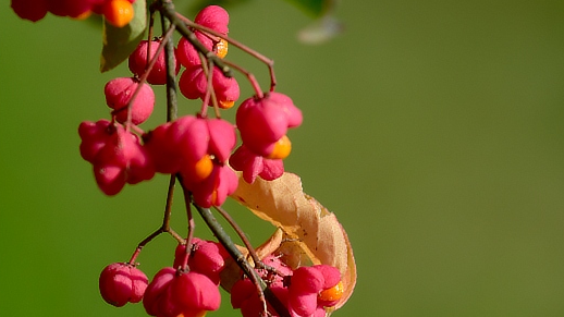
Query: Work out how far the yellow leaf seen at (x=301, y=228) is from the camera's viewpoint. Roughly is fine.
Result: about 0.27 metres
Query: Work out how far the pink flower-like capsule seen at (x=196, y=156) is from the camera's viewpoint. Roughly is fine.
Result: about 0.23 metres
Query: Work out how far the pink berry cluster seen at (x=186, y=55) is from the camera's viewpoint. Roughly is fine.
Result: about 0.25 metres
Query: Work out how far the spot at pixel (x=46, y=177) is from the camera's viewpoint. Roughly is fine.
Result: about 0.47 metres
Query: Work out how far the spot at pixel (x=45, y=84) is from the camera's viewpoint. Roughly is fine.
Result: about 0.46 metres
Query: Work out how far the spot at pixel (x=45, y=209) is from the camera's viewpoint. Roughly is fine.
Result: about 0.47 metres
